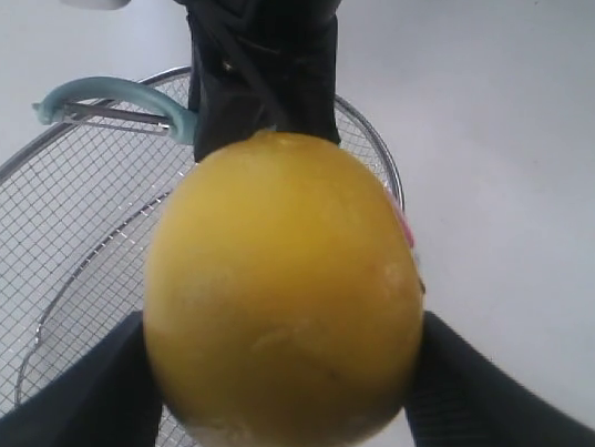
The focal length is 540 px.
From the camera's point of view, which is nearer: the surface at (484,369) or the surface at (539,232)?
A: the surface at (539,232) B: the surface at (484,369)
B
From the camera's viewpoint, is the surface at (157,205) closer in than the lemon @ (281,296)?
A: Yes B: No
B
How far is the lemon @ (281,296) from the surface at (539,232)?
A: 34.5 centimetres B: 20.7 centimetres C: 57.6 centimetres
A
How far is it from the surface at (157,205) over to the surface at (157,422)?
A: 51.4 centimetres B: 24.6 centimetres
B
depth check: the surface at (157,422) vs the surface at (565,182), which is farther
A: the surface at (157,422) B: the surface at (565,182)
B
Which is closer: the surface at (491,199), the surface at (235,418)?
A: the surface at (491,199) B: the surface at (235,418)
B
